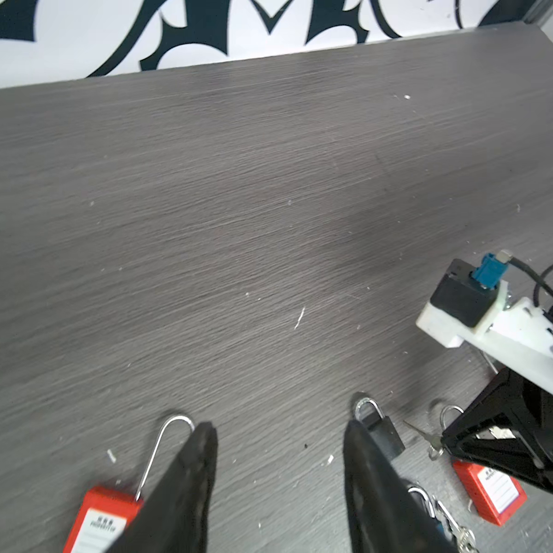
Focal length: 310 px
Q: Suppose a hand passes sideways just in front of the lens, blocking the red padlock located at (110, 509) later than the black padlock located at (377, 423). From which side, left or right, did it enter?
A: Right
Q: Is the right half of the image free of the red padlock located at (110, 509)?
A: Yes
